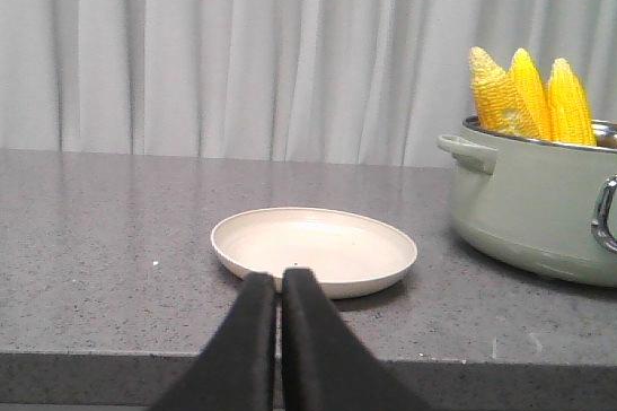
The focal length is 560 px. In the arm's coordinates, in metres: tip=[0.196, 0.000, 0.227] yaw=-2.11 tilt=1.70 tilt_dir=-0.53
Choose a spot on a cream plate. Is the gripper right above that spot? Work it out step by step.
Cream plate: at (314, 247)
Spot straight below the gripper: below the image
Offset right in the image ~ 0.056 m
Offset up in the image ~ 0.415 m
Image right, in the arm's axes = (cos(yaw), sin(yaw)) = (cos(-2.11), sin(-2.11)) = (-0.513, -0.858)
Image up, in the arm's axes = (-sin(yaw), cos(yaw)) = (0.858, -0.513)
Move = offset right * image right + offset up * image up = 0.056 * (-0.513, -0.858) + 0.415 * (0.858, -0.513) = (0.327, -0.261) m
New position = tip + move = (0.196, 0.000) + (0.327, -0.261) = (0.523, -0.261) m
Distance to move = sqrt(0.327**2 + (-0.261)**2) = 0.418 m
Lined up (within 0.02 m)? 0.418 >= 0.02, so no
